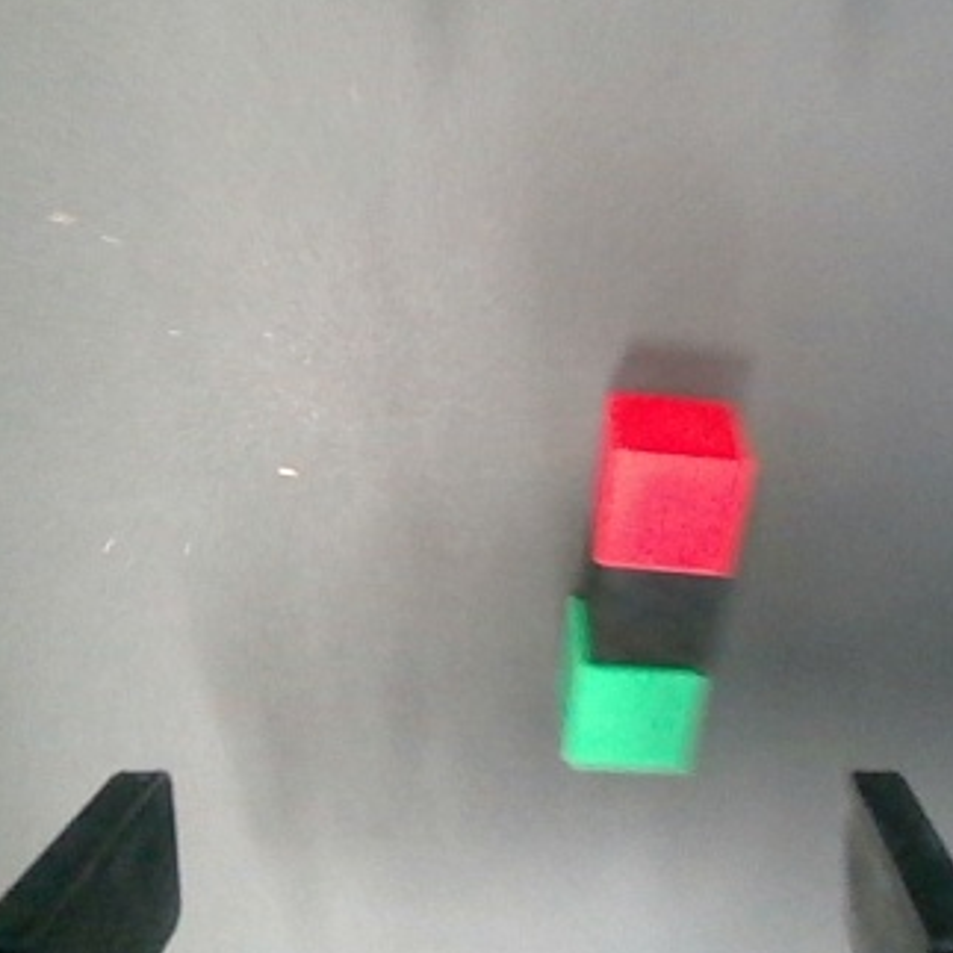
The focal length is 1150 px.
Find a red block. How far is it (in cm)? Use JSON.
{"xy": [677, 458], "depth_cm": 27.9}
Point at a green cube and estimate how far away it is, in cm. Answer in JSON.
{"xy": [635, 715], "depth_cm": 31.2}
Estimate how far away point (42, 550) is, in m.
0.32
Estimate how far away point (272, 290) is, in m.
0.29
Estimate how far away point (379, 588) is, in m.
0.33
